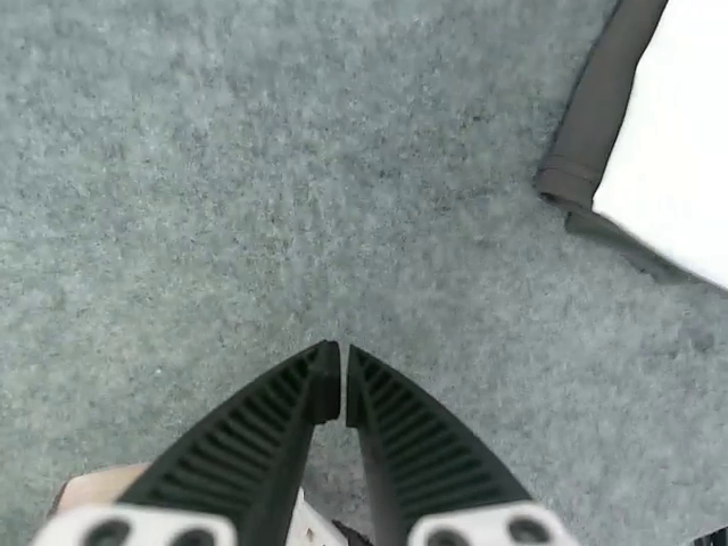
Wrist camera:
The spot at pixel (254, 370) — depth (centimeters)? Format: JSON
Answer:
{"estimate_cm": 24.3}
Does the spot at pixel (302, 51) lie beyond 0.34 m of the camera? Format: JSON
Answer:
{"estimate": false}
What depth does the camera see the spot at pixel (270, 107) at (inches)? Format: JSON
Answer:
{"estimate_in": 9.4}
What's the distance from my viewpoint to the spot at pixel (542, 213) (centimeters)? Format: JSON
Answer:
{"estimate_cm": 26.2}
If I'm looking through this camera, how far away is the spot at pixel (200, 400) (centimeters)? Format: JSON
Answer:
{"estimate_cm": 24.0}
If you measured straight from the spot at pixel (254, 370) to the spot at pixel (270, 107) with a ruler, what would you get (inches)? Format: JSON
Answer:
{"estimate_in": 4.9}
